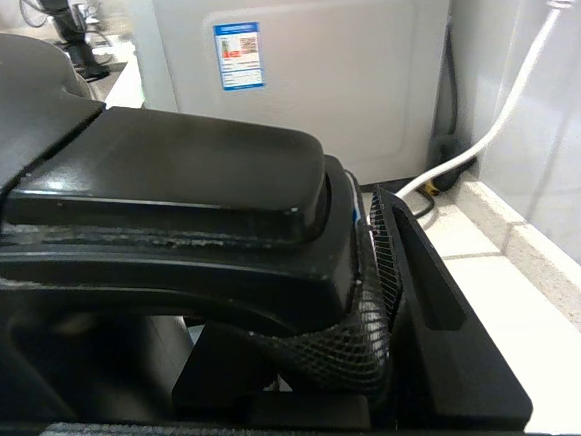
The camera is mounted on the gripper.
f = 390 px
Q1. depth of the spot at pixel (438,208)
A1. 0.522 m

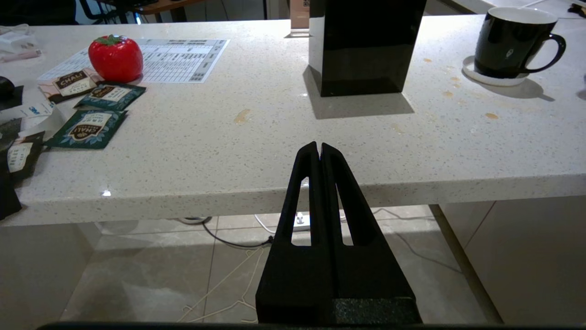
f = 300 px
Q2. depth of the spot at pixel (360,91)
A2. 0.466 m

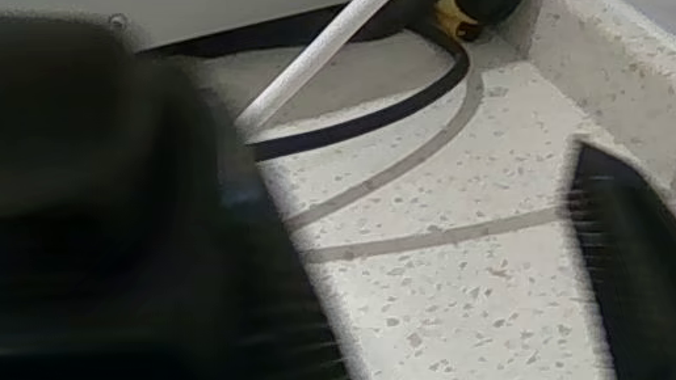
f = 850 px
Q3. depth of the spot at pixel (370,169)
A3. 0.338 m

